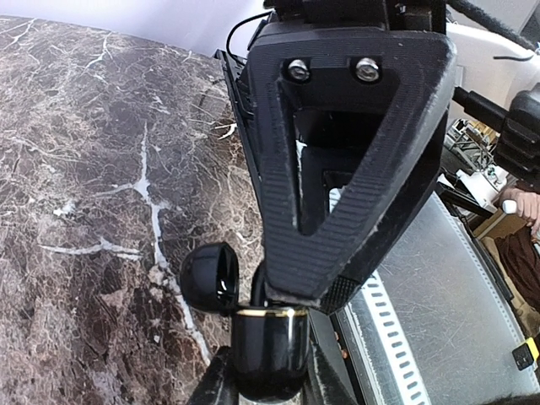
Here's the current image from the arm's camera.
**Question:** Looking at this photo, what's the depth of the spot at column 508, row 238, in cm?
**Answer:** 74.1

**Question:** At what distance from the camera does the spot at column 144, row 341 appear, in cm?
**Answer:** 14.8

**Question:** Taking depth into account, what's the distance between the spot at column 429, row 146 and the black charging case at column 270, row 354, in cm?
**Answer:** 9.9

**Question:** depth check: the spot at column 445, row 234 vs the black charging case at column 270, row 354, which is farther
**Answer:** spot at column 445, row 234

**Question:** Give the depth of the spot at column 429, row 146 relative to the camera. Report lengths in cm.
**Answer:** 10.5

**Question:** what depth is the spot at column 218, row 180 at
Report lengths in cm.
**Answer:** 28.0

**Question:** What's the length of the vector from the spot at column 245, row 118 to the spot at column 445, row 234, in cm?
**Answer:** 41.3

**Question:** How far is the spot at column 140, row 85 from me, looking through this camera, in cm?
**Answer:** 34.1

